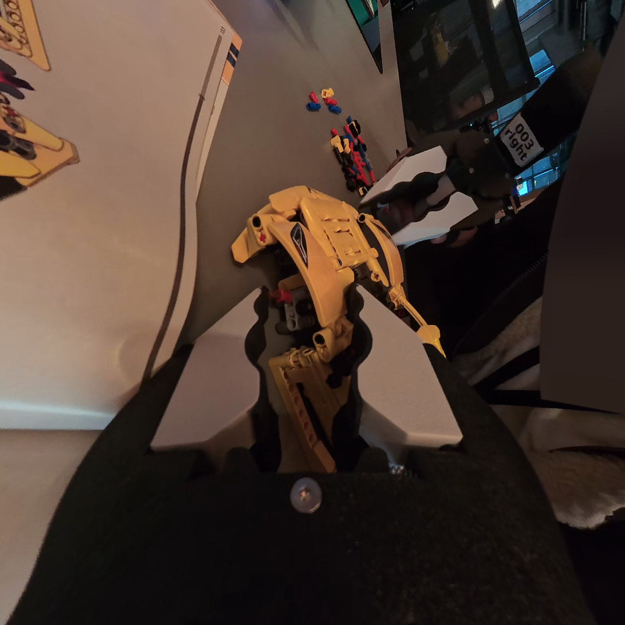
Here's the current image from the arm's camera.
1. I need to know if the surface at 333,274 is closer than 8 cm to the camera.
Nope
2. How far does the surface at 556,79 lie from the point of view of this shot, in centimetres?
18.6 cm
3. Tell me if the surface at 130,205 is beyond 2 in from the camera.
Yep
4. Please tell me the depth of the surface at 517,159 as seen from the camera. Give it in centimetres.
24.6 cm
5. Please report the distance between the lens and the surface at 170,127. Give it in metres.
0.130 m
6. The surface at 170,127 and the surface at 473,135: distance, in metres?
0.272 m
